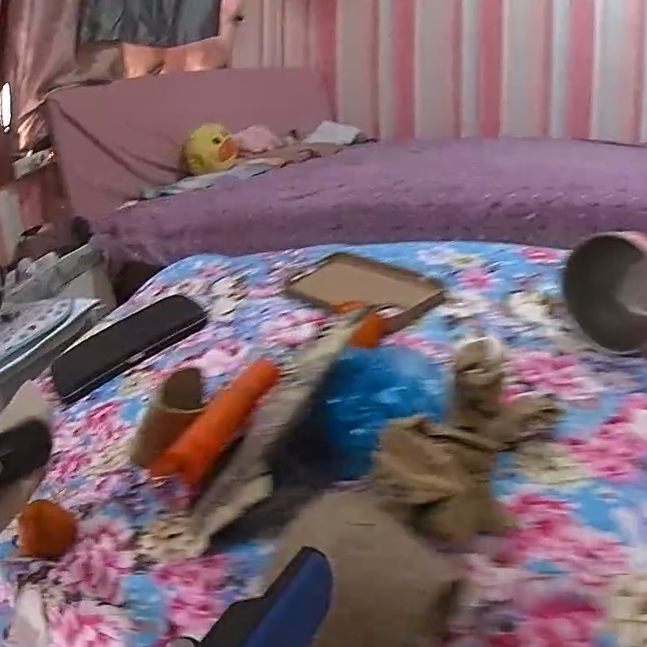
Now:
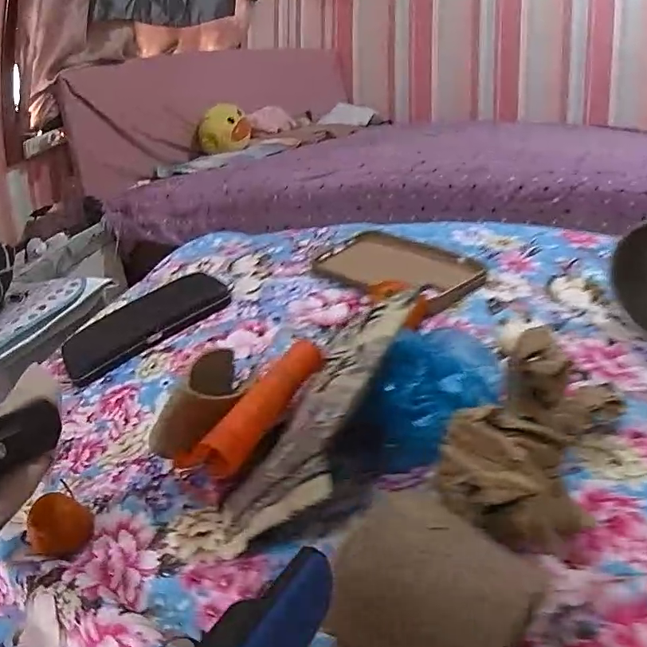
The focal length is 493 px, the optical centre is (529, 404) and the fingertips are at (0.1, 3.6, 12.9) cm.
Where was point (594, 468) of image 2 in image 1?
[528, 474]
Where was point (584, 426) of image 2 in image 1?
[520, 434]
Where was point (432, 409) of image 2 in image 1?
[368, 419]
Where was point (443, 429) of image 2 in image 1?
[376, 437]
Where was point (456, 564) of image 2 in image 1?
[383, 560]
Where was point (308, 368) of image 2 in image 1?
[266, 384]
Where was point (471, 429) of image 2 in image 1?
[402, 436]
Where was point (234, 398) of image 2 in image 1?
[199, 412]
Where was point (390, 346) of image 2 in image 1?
[333, 362]
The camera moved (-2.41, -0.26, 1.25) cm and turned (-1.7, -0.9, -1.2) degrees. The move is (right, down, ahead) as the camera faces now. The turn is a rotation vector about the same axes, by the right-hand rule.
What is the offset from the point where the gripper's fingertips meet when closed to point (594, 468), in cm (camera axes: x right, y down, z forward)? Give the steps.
Match in image 1: (528, 474)
Lens distortion: small
With the camera's turn undone = (528, 474) rotated by (1.7, 0.9, 1.2) degrees = (534, 459)
Disparity in x = 534 - 594 = -60 px
Pixels from centre = 534 - 529 = 5 px
Depth = (focal length × move right - pixels from centre × move ahead) / disparity = (493 × (-2.41) - 5 × 1.25) / (-60) = (-1188.13 - 6.25) / (-60) = -1194.38 / (-60) = 19.9 cm
Right of the camera = (x - centre x) × depth / focal length = (594 - 529) × 19.9 / 493 = 2.6 cm
Down from the camera = (y - centre y) × depth / focal length = (468 - 404) × 19.9 / 493 = 2.6 cm
From the fingertips = (right, down, depth) - fingertips = (2.6, 2.6, 19.9) - (0.1, 3.6, 12.9) = (2.5, -1.0, 7.0) cm
Between the fingers? no
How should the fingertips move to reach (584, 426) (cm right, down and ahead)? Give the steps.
Match in image 1: (520, 434)
Lens distortion: small
With the camera's turn undone = (520, 434) rotated by (1.7, 0.9, 1.2) degrees = (527, 419)
Disparity in x = 527 - 584 = -57 px
Pixels from centre = 527 - 529 = -2 px
Depth = (focal length × move right - pixels from centre × move ahead) / disparity = (493 × (-2.41) - (-2) × 1.25) / (-57) = (-1188.13 - (-2.5)) / (-57) = -1185.63 / (-57) = 20.8 cm
Right of the camera = (x - centre x) × depth / focal length = (584 - 529) × 20.8 / 493 = 2.3 cm
Down from the camera = (y - centre y) × depth / focal length = (426 - 404) × 20.8 / 493 = 0.9 cm
From the fingertips = (right, down, depth) - fingertips = (2.3, 0.9, 20.8) - (0.1, 3.6, 12.9) = (2.2, -2.7, 7.9) cm
Between the fingers? no
